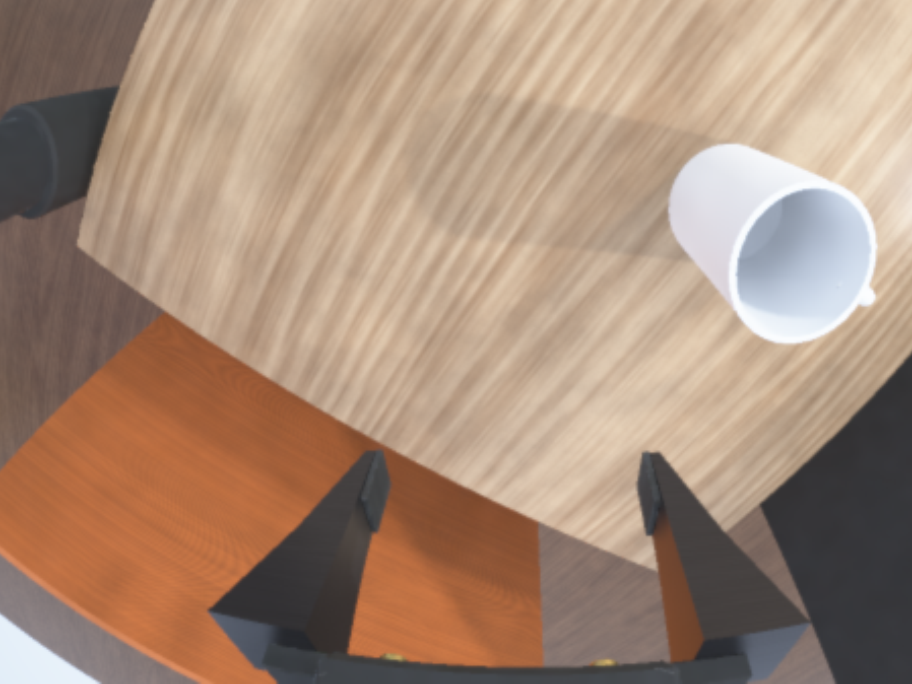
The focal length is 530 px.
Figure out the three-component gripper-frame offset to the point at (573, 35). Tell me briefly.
27 mm right, 112 mm up and 204 mm forward.
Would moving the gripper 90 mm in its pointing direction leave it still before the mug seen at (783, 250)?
Yes.
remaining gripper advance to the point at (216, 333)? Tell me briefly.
Approx. 192 mm.
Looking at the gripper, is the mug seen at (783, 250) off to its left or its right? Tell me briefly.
Confirmed: right.
